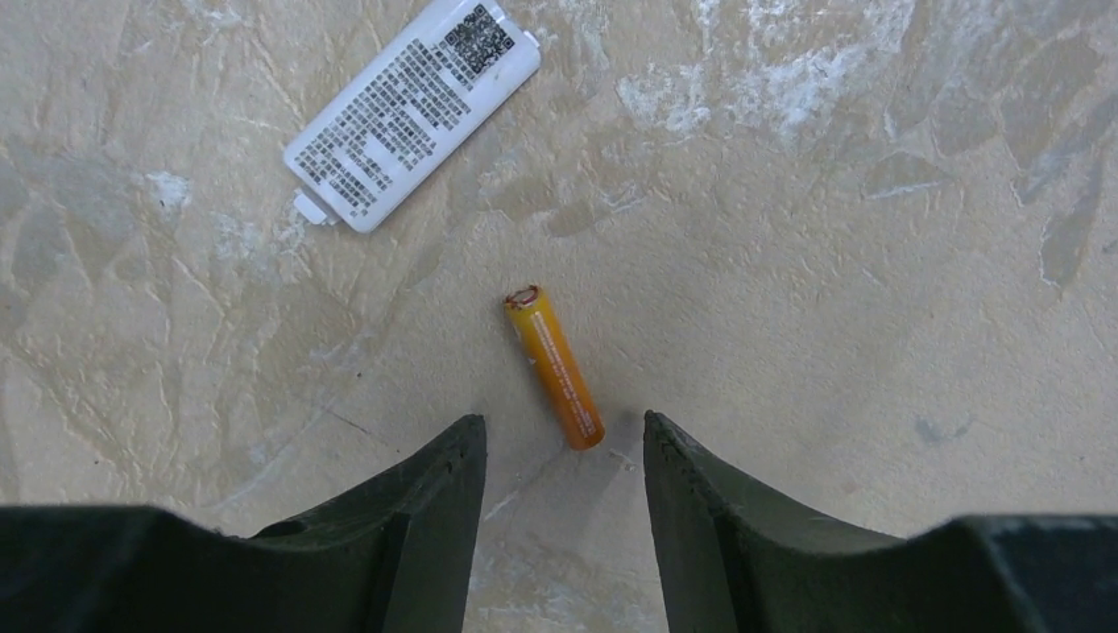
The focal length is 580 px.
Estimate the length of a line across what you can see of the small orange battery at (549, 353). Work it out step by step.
Actual span ≈ 4.5 cm
Endpoints: (520, 291), (593, 445)
Apparent span = √((593 − 520)² + (445 − 291)²) = 170 px
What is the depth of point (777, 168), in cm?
13.9
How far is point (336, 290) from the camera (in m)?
0.137
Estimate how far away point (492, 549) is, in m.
0.166
